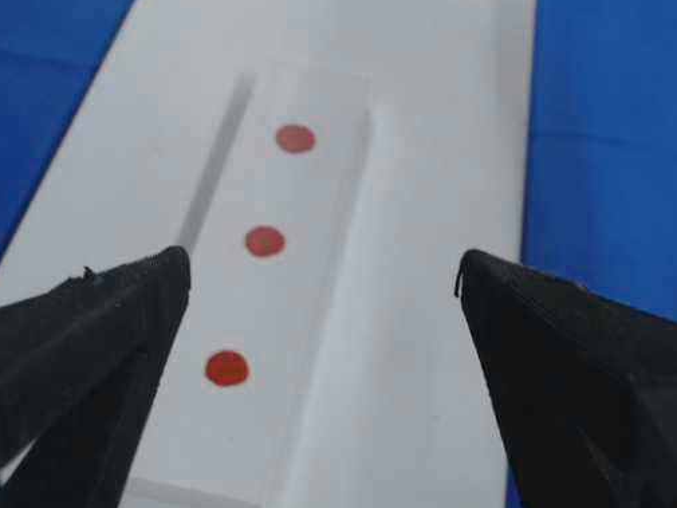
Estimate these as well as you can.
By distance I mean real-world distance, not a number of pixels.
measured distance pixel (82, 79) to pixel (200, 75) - 63 mm.
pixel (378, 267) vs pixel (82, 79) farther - Pixel (82, 79).
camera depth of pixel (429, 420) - 339 mm.
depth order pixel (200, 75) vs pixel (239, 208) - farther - Pixel (200, 75).
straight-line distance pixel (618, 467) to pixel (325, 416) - 249 mm.
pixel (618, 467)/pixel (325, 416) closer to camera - Pixel (618, 467).
